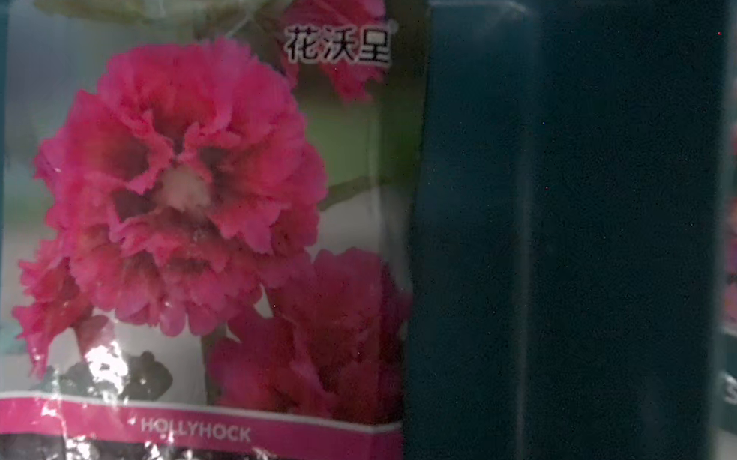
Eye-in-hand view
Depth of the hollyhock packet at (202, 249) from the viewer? 12.6 cm
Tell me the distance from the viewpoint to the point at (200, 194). 12.7 cm
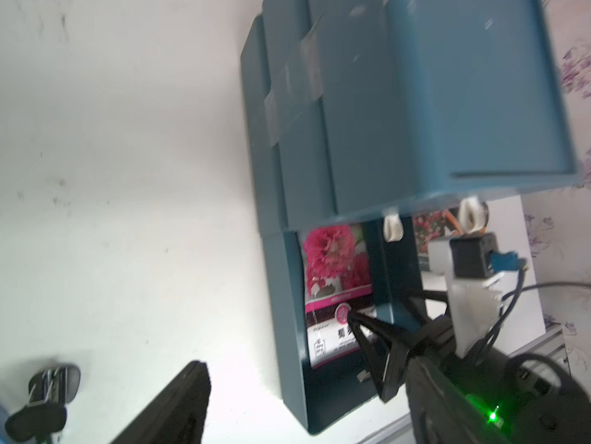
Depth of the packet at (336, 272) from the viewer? 35.6 cm
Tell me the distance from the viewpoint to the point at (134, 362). 25.4 cm
